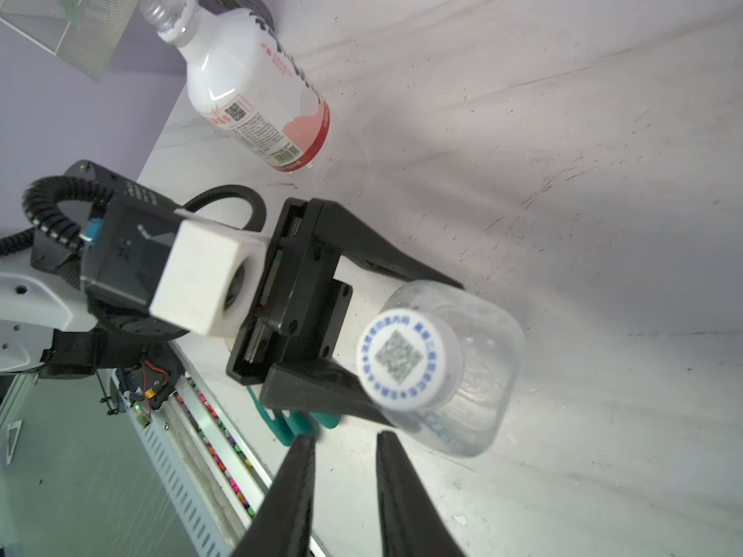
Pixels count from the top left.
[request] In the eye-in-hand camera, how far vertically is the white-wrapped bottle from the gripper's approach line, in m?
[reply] Up: 0.095 m.
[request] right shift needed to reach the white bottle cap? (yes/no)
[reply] Yes.
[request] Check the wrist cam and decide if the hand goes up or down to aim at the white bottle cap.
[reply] Up.
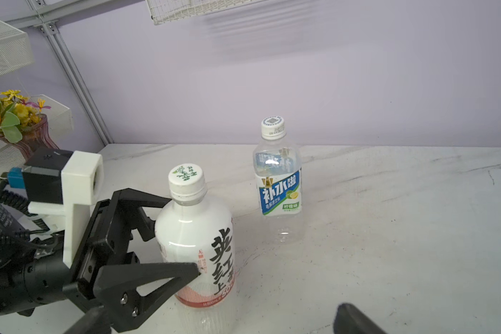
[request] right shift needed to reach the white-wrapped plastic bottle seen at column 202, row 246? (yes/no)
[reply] No.
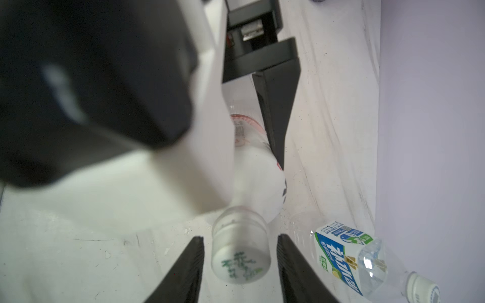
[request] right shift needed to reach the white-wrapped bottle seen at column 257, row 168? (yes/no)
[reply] Yes.
